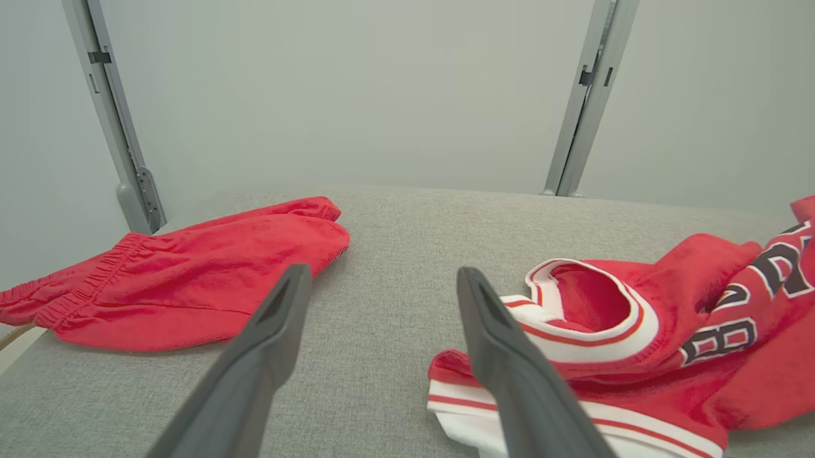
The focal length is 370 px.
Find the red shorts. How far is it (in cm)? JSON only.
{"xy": [183, 263], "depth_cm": 27.5}
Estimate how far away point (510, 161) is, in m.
0.819
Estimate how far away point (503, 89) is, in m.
0.740
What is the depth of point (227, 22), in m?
0.712
